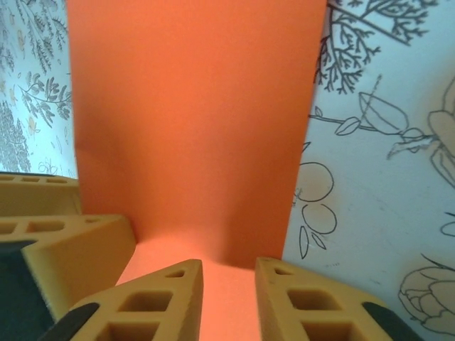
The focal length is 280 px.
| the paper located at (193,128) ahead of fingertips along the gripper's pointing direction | 2.0 cm |
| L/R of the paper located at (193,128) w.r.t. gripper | left |
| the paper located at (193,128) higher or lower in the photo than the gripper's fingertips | higher |
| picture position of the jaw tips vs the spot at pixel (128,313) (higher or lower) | higher |
